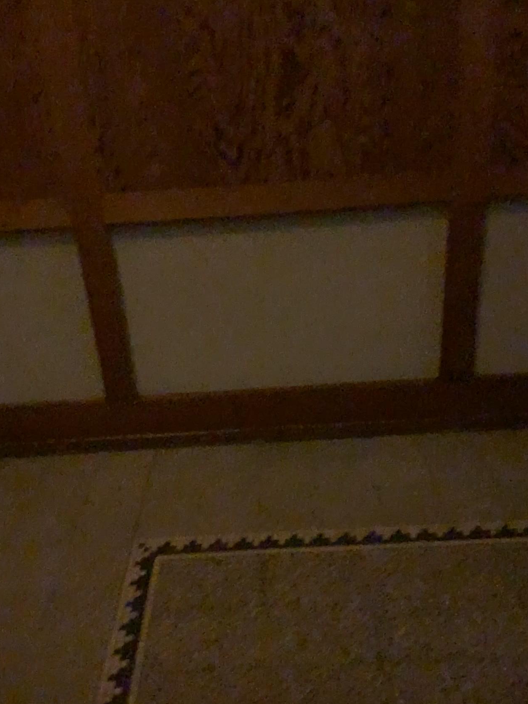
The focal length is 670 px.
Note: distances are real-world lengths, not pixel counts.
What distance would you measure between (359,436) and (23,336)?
4.29 feet

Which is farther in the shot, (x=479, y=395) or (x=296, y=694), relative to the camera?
(x=479, y=395)

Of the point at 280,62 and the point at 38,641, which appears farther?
the point at 280,62

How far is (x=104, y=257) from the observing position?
90.5 inches

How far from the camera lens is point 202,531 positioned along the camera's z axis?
2.15 meters

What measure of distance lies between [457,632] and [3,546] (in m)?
1.40

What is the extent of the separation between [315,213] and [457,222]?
480mm

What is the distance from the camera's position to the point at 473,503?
7.24 ft

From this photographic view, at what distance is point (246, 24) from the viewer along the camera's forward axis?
6.54 ft

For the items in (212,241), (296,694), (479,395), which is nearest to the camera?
(296,694)

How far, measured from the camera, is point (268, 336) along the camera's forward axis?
2453mm

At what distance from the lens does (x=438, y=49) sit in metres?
2.03

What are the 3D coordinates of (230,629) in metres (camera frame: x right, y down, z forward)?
(-0.09, 0.74, 1.78)

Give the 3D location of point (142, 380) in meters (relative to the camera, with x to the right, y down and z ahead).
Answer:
(-0.46, 0.11, 2.52)

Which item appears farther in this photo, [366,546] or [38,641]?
[366,546]

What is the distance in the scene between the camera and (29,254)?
2305 mm

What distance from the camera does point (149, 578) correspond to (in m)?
1.97

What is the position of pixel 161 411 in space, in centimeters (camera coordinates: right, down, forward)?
(-39, 23, 256)

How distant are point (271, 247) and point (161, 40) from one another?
2.40 feet

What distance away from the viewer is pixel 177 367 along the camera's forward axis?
2503mm

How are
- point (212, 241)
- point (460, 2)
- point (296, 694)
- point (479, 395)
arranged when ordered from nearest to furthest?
1. point (296, 694)
2. point (460, 2)
3. point (212, 241)
4. point (479, 395)

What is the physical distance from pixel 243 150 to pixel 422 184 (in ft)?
1.97

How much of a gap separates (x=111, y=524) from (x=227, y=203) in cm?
113
